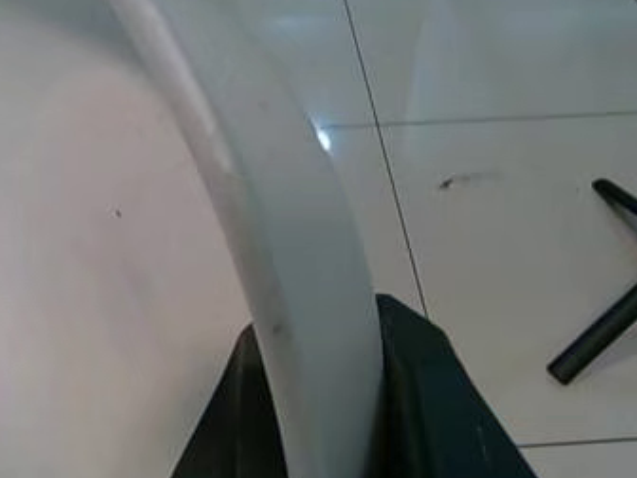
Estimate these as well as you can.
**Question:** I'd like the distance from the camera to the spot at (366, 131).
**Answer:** 1211 millimetres

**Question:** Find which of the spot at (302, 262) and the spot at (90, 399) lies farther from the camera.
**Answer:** the spot at (90, 399)

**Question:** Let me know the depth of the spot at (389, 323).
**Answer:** 86 millimetres

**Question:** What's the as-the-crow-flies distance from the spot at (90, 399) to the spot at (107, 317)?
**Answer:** 19 millimetres

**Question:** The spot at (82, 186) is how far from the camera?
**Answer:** 141 millimetres

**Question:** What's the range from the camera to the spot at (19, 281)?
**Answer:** 155 millimetres

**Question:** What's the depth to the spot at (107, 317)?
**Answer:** 148 millimetres

